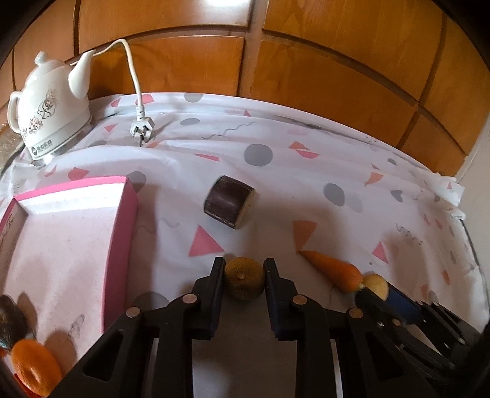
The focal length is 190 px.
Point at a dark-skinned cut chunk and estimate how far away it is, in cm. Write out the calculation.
Position in the image: (228, 202)
Opposite edges: (220, 222), (238, 180)
Apparent size = sqrt((238 - 220)^2 + (222 - 180)^2) = 46 px
True size: about 3.3 cm
Distance = focal length * true size / apparent size = 190 * 3.3 / 46 = 13.6 cm
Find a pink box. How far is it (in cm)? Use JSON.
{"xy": [121, 245], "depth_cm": 10.1}
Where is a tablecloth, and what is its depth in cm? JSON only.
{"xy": [306, 190], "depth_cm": 19.3}
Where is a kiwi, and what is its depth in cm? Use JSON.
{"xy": [244, 282], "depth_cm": 10.3}
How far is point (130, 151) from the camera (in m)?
0.166
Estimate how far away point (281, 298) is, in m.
0.081
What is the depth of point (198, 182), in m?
0.166
